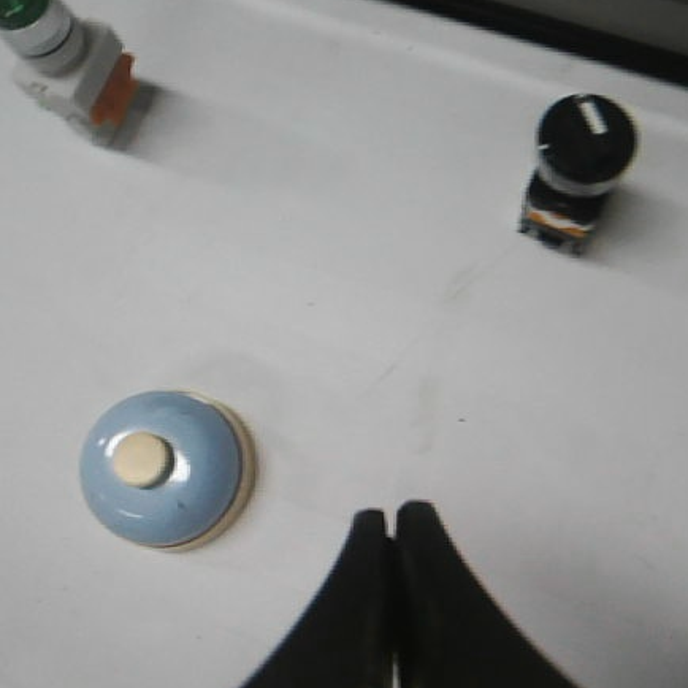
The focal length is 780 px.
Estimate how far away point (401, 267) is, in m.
0.332
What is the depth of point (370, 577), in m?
0.090
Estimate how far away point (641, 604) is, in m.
0.296
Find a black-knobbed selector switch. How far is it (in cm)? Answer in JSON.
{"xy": [585, 133], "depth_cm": 27.1}
